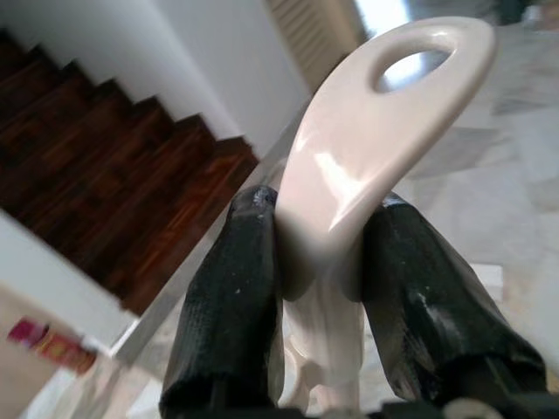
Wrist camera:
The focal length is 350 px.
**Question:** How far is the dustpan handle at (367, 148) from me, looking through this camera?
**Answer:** roughly 63 mm

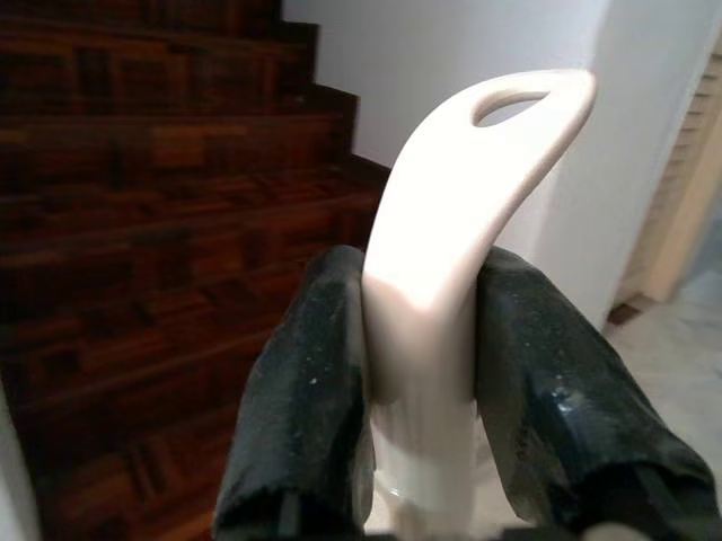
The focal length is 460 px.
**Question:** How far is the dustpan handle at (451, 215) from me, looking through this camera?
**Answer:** roughly 69 mm

